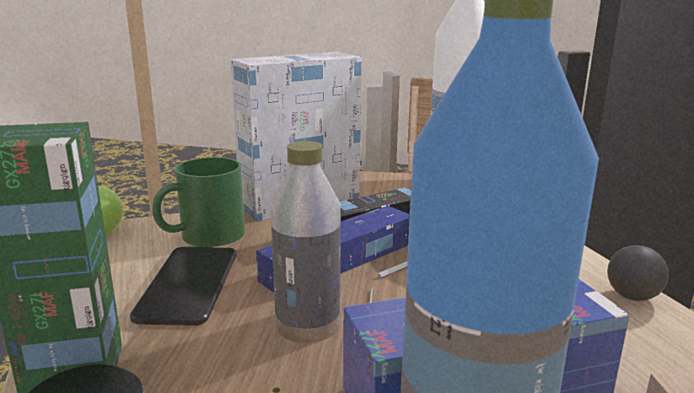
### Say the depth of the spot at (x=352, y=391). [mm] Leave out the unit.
446

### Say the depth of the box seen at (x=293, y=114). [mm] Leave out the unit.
766

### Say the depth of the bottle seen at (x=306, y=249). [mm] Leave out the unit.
498

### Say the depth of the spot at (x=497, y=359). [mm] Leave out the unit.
282

